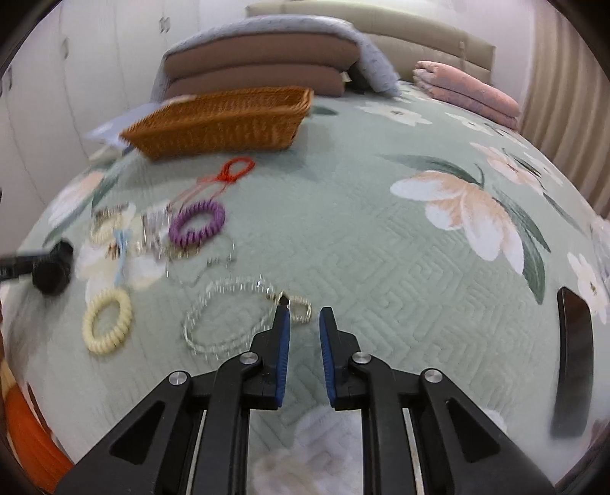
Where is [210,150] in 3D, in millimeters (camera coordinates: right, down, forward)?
(-126, -141, 277)

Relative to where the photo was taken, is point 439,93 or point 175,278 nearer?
point 175,278

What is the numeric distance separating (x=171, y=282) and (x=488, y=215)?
32.5 cm

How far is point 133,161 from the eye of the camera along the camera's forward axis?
306 mm

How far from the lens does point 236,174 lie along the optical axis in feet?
0.770

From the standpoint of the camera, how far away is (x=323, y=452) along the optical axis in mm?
86

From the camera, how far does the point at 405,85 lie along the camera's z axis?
3.606ft

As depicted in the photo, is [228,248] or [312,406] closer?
[312,406]

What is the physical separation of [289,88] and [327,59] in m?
0.342

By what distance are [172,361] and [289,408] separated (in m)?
0.075

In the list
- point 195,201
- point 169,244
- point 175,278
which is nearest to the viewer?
point 175,278

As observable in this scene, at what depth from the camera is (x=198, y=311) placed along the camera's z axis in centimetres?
13.9

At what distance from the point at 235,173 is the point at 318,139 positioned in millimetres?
139

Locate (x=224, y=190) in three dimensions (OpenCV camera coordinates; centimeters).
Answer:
(-8.1, -6.5, 22.6)

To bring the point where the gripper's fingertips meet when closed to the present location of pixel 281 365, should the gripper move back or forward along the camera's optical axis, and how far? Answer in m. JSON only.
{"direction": "back", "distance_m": 0.050}

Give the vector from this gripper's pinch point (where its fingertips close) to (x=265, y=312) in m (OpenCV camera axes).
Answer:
(-0.025, -0.001, 0.011)

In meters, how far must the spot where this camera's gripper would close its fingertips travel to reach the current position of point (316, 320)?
0.010

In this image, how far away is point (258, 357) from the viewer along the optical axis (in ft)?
0.254

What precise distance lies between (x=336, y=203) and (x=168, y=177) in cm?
21.5

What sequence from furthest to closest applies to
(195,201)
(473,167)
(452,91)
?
(452,91) > (473,167) > (195,201)

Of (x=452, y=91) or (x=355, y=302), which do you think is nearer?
(x=355, y=302)

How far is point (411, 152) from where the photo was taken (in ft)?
0.985

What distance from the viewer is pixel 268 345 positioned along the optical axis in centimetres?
8.7

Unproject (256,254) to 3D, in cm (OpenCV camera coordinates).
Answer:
(-3.5, 0.0, 17.0)

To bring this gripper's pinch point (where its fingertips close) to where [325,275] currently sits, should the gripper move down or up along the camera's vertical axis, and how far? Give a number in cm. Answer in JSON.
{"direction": "up", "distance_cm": 2.2}

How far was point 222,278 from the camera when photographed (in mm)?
156

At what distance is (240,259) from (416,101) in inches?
35.27
